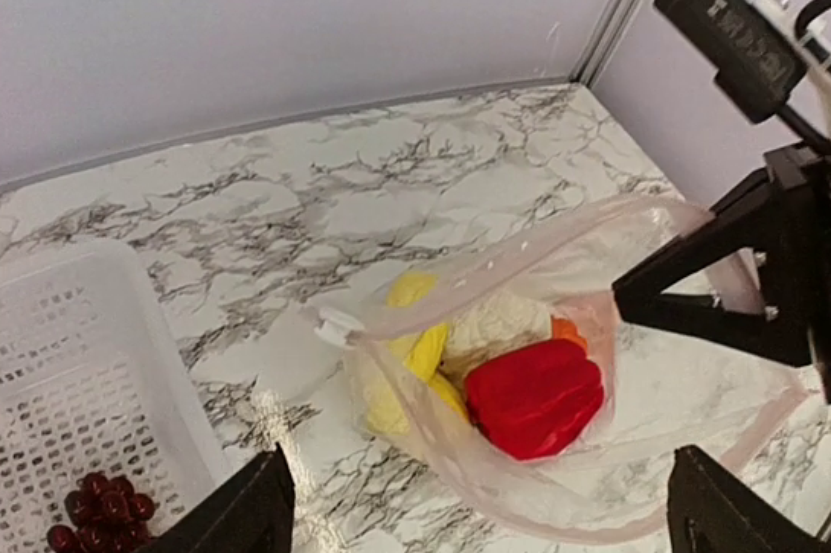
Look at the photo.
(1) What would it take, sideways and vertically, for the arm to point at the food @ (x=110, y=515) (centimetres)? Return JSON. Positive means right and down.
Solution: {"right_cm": -22.4, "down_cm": 17.4}
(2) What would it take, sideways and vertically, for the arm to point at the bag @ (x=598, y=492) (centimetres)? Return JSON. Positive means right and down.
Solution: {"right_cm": 10.5, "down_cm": 29.2}
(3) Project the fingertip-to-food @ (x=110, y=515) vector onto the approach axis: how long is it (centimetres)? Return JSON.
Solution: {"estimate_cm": 6.3}
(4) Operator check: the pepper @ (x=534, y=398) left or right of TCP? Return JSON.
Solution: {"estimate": "right"}
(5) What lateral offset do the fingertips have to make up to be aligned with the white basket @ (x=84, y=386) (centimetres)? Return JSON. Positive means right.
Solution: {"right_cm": -31.1}
